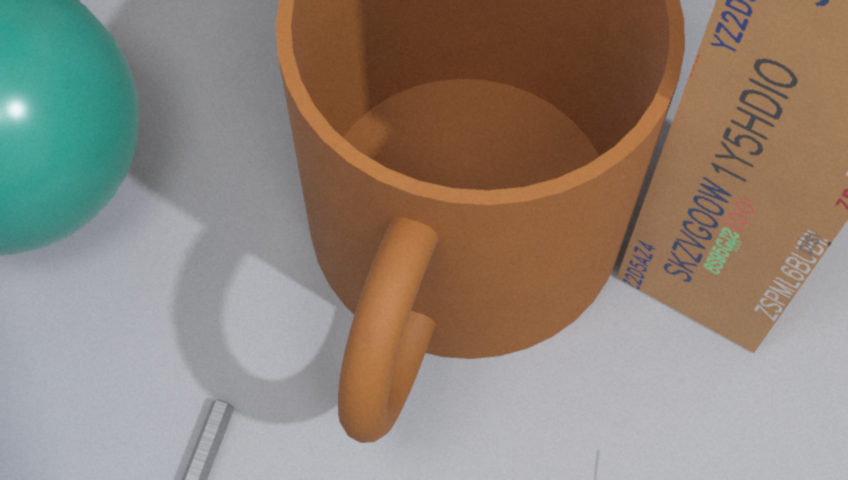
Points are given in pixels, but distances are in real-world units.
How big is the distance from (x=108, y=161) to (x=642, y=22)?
123mm

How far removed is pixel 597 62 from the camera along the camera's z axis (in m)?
0.302

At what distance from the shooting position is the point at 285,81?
0.801ft

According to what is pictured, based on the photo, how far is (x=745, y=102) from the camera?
9.04 inches

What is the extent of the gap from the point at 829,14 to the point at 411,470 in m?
0.149

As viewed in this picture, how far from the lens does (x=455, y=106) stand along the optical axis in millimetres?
335

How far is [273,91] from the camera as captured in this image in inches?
13.43

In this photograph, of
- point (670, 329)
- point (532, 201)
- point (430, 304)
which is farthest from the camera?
point (670, 329)

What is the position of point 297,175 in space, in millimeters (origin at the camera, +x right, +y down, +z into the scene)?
(-33, -17, 330)

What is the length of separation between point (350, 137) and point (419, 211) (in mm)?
95

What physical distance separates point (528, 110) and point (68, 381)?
13.5 cm

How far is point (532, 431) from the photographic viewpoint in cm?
30.2

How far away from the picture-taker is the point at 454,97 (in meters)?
0.336

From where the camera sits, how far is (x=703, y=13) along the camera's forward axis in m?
0.352

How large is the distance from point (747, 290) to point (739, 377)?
3.1cm

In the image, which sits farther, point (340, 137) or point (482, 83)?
point (482, 83)

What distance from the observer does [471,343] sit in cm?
29.9

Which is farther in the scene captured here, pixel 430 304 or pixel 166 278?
pixel 166 278

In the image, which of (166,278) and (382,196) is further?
(166,278)

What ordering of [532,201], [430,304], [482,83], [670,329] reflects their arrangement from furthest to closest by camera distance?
1. [482,83]
2. [670,329]
3. [430,304]
4. [532,201]

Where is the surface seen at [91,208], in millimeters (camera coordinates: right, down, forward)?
(-77, -7, 293)

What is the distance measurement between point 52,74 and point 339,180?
0.239 feet

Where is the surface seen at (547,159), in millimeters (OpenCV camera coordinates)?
(32, -21, 328)
